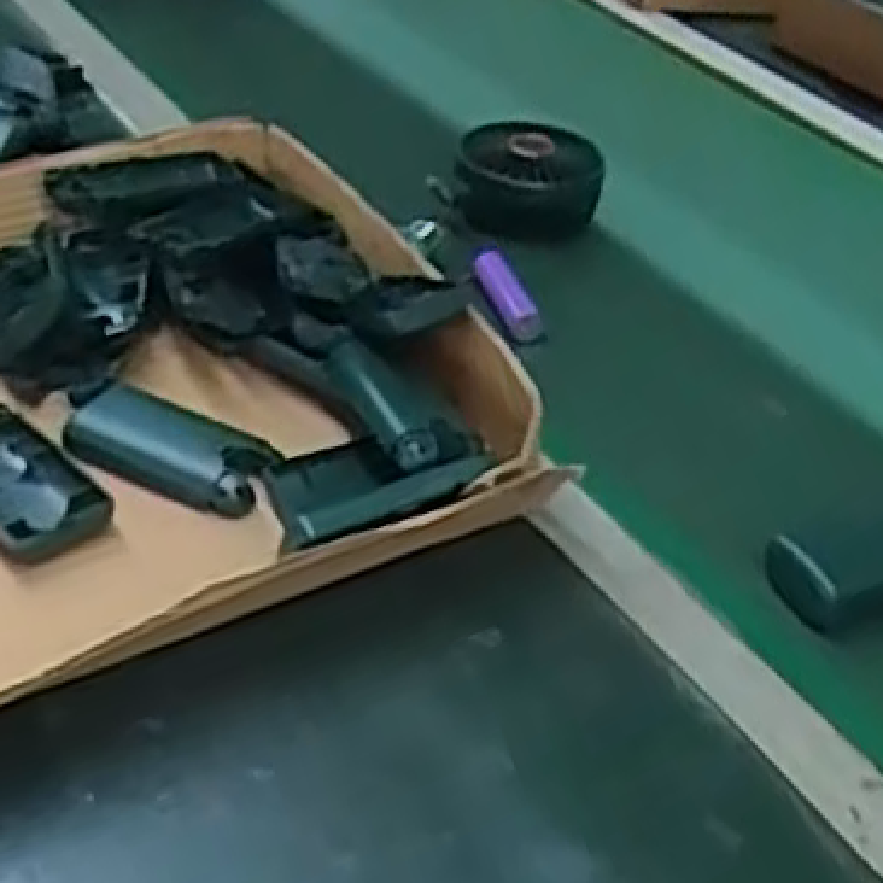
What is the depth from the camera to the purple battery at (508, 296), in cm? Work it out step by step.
Edges: (479, 251), (536, 342)
Physical size parallel to the image plane ~ 5.7 cm
Size in pixels = sqrt((536 - 479)**2 + (342 - 251)**2) = 107 px
Focal length ~ 1430 px
Distance from the camera = focal length * physical size / size in pixels = 1430 * 5.7 / 107 = 76.2 cm
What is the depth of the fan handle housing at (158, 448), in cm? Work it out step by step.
Edges: (67, 412), (255, 493)
Physical size parallel to the image plane ~ 8.7 cm
Size in pixels = sqrt((255 - 67)**2 + (493 - 412)**2) = 205 px
Distance from the camera = focal length * physical size / size in pixels = 1430 * 8.7 / 205 = 60.7 cm
